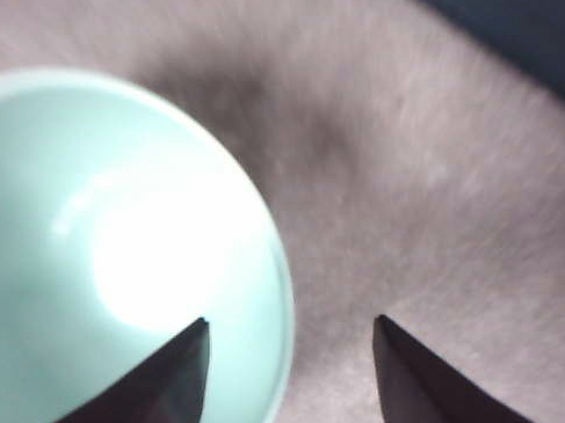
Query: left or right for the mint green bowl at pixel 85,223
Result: Left
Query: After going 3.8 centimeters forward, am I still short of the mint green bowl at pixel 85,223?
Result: Yes
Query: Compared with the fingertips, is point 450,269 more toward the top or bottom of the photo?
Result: Top
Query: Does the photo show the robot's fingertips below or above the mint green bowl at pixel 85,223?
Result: Below
